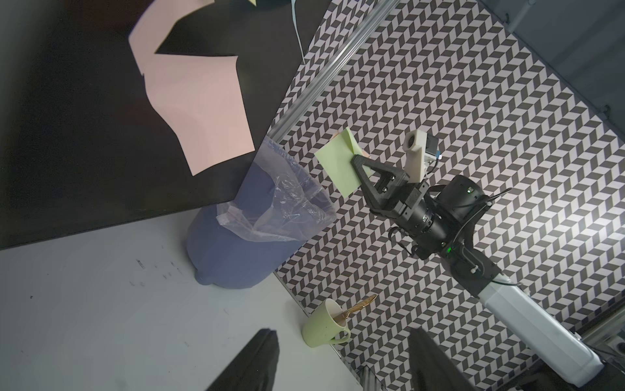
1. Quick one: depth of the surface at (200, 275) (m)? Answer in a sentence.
Relative to the camera, the surface at (200, 275) sits at a depth of 0.445 m.
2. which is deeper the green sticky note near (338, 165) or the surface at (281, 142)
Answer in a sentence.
Out of the green sticky note near (338, 165) and the surface at (281, 142), the one further from the camera is the surface at (281, 142).
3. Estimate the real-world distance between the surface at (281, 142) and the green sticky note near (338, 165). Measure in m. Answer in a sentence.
The distance of the surface at (281, 142) from the green sticky note near (338, 165) is about 0.467 m.
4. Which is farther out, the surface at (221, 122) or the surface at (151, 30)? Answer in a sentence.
Between the surface at (151, 30) and the surface at (221, 122), the one that lies farther from the camera is the surface at (221, 122).
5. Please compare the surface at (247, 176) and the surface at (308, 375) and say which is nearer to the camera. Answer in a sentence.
Between the surface at (247, 176) and the surface at (308, 375), the one closer to the camera is the surface at (247, 176).
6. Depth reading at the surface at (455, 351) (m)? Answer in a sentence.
The camera depth at the surface at (455, 351) is 0.662 m.
